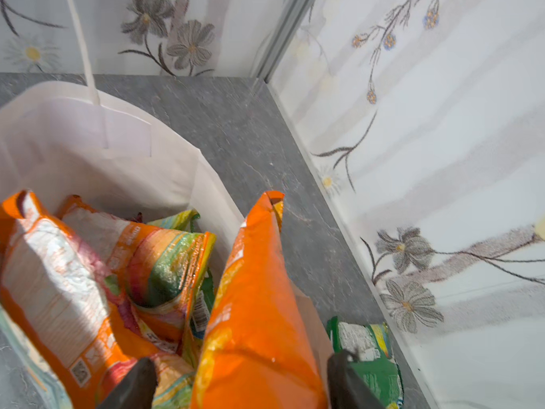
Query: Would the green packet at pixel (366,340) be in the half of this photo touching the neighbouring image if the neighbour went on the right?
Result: yes
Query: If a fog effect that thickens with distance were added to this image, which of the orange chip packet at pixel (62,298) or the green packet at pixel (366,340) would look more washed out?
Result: the green packet
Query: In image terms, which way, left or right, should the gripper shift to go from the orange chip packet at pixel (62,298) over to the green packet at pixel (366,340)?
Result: right
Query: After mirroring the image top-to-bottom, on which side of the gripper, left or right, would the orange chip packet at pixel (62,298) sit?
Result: left
